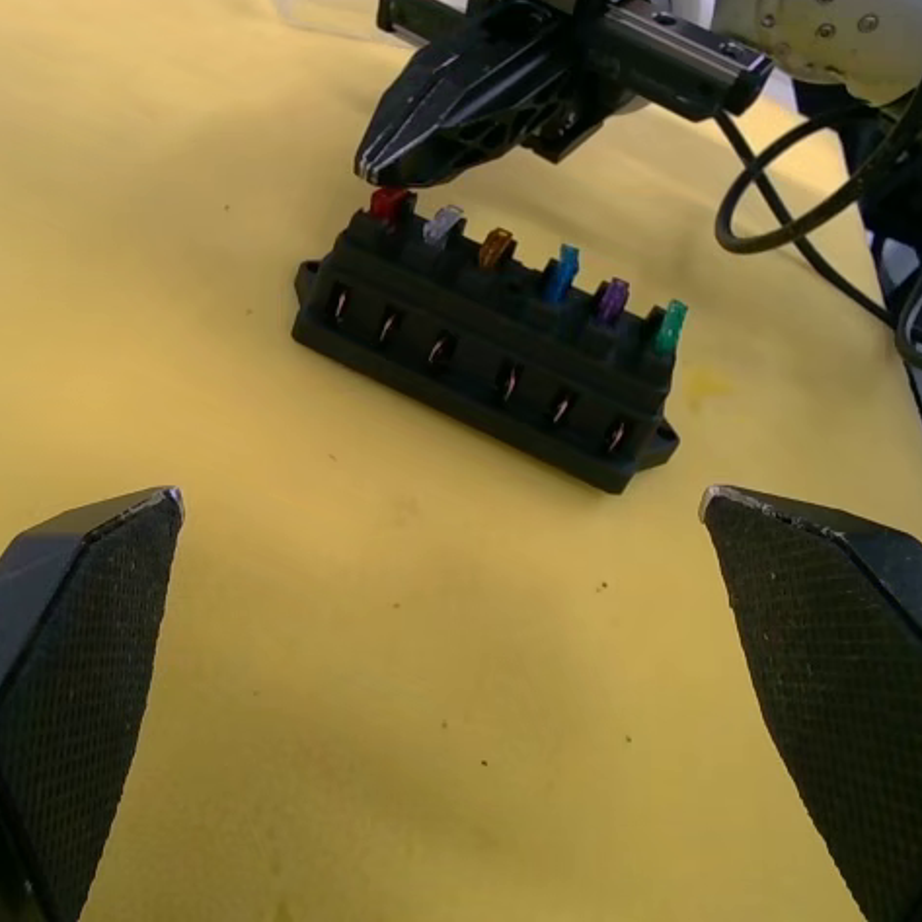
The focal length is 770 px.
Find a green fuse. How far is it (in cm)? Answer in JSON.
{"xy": [671, 326], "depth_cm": 19.0}
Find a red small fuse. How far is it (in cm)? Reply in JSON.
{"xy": [390, 199], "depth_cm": 19.2}
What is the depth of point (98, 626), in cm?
7.5
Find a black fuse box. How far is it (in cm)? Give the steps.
Location: (554, 371)
Edges: (462, 420), (524, 268)
Size in pixels = √((524 − 462)² + (420 − 268)²) = 164 px
True size ≈ 4.2 cm
Depth = focal length × true size ÷ size in pixels = 770 × 4.2 ÷ 164 = 19.7 cm
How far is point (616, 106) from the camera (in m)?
0.228
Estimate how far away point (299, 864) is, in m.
0.125
